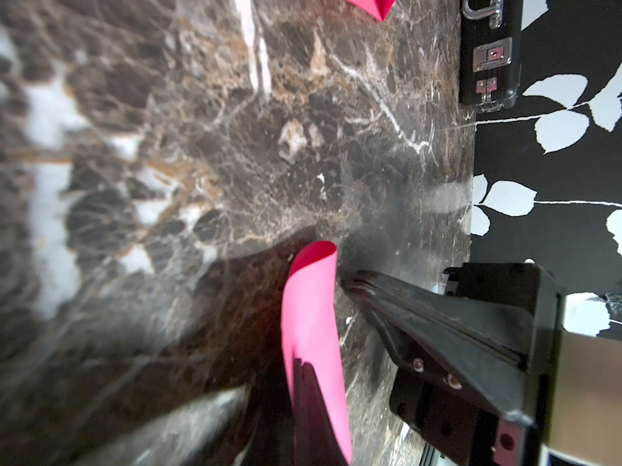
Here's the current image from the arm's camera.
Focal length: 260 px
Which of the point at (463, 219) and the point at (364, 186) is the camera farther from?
The point at (463, 219)

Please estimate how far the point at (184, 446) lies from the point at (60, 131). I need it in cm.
7.5 centimeters

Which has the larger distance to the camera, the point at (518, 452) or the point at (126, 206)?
The point at (518, 452)

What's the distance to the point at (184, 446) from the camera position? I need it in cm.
6.8 centimeters

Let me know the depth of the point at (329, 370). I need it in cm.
10.9 centimeters

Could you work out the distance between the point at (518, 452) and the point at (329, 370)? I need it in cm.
7.9 centimeters

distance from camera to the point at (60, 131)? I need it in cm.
4.4 centimeters

